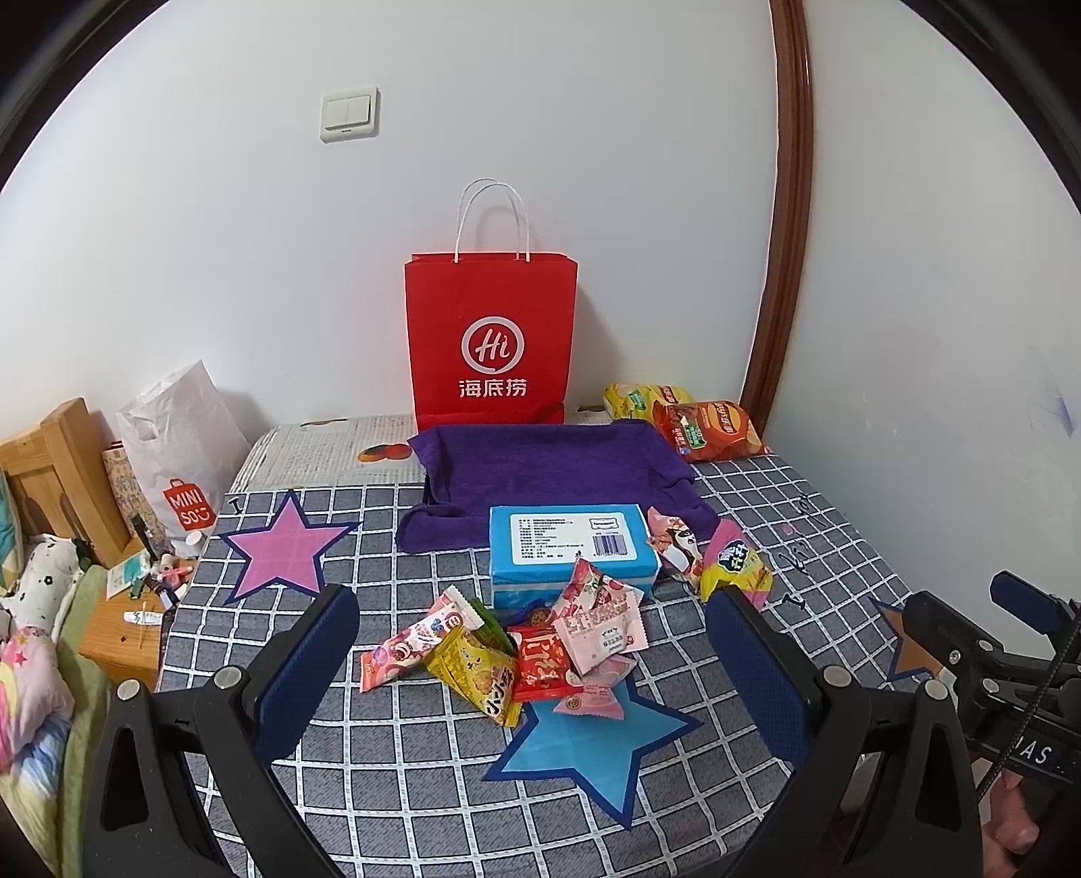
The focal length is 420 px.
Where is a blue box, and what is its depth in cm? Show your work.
Pixel: (534, 541)
Opposite edges: (491, 557), (657, 554)
Size in the image = sqrt((657 - 491)^2 + (557 - 554)^2) = 166 px
Physical size ≈ 15.4 cm
Depth = focal length * physical size / size in the image = 420 * 15.4 / 166 = 39.0 cm
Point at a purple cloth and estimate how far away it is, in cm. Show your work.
Pixel: (478, 467)
Opposite edges: (426, 489), (695, 477)
Size in the image = sqrt((695 - 426)^2 + (489 - 477)^2) = 269 px
Physical size ≈ 34.0 cm
Depth = focal length * physical size / size in the image = 420 * 34.0 / 269 = 53.1 cm
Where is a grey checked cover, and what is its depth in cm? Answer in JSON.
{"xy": [384, 772], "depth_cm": 23.0}
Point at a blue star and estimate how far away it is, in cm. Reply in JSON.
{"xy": [594, 751], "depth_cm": 26.1}
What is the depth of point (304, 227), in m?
0.482
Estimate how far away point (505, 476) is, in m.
0.549
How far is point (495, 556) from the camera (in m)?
0.363
